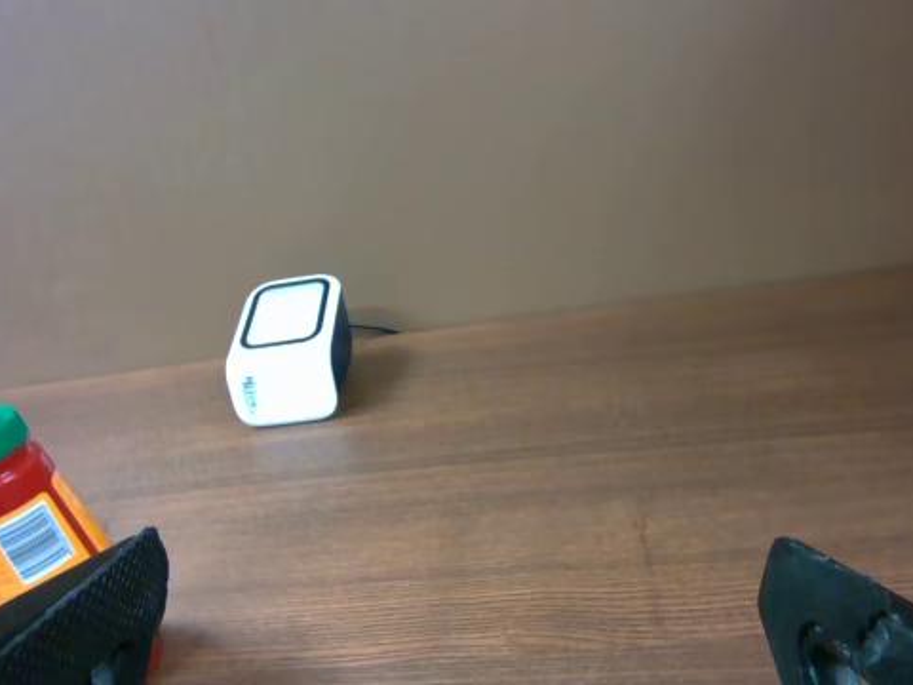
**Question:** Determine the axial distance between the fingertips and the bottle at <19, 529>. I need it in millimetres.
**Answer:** 123

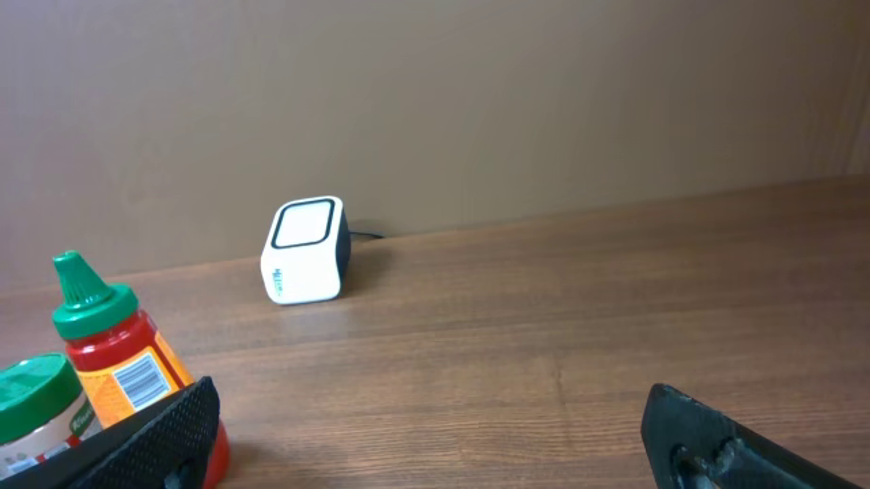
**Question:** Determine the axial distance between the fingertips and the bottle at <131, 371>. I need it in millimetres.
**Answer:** 127

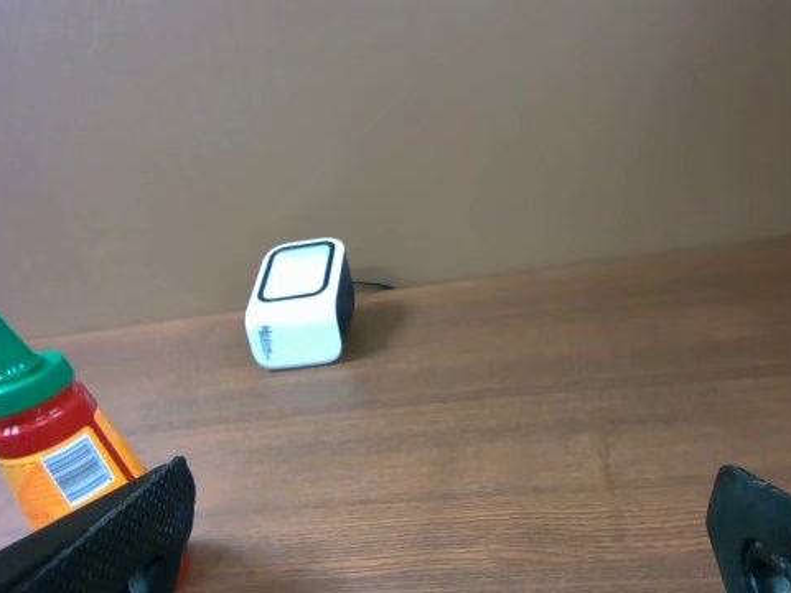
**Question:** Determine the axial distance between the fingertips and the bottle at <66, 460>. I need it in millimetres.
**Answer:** 122

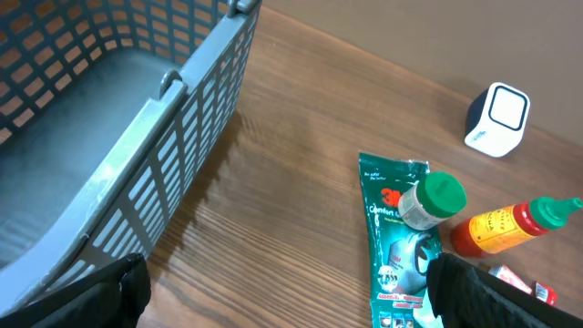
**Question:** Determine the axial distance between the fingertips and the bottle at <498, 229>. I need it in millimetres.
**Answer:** 257

